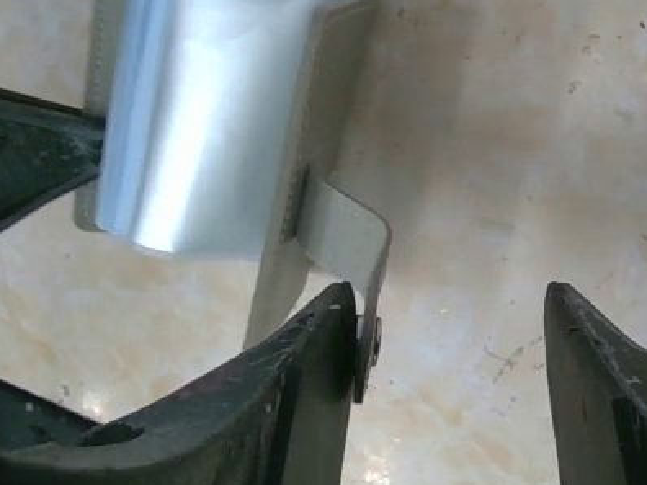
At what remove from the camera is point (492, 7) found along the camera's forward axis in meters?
0.202

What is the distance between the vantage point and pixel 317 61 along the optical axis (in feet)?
0.628

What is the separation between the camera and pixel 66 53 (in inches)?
12.23

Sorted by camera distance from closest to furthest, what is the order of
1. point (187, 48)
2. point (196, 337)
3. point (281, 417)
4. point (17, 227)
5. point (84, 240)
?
point (281, 417) < point (187, 48) < point (196, 337) < point (84, 240) < point (17, 227)

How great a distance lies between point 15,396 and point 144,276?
122mm

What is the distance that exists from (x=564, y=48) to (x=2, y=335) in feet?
1.020

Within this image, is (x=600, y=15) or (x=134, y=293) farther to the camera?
(x=134, y=293)

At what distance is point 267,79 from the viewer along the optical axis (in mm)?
202

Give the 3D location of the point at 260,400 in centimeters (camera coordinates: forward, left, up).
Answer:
(8.9, 0.7, -1.9)

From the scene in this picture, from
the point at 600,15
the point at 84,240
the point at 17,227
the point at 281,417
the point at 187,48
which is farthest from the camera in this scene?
the point at 17,227

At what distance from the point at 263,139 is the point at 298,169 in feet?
0.048

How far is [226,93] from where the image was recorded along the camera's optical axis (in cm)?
20.5

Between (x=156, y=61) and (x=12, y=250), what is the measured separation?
0.190 m

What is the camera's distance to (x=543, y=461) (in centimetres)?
23.0

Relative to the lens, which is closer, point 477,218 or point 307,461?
point 307,461

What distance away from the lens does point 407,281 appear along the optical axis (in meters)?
0.243

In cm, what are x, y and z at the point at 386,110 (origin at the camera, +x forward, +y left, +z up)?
(23.1, -2.1, 4.4)

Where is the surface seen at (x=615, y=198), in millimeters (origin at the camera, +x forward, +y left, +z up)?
(194, -85, 13)

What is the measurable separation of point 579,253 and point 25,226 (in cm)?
25.7

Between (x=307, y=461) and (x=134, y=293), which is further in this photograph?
(x=134, y=293)

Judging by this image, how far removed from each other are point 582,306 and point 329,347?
0.045 m

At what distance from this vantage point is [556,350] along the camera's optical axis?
130 mm

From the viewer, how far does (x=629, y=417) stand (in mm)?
77
